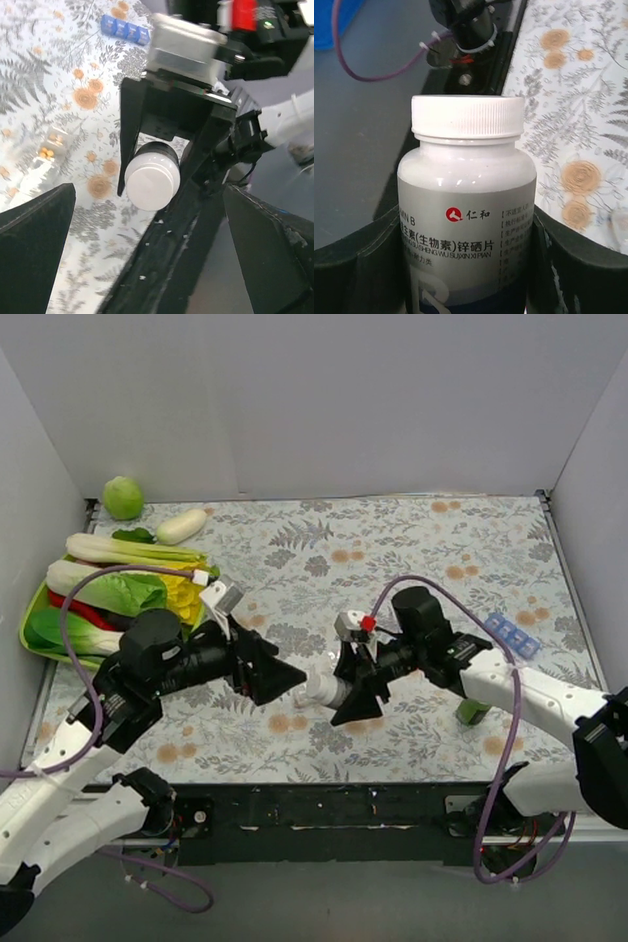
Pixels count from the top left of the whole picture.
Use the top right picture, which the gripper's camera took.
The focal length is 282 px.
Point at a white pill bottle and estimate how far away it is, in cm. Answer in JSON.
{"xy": [466, 227], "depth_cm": 8.3}
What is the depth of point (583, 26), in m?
0.386
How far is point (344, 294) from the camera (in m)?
0.061
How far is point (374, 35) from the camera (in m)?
0.578
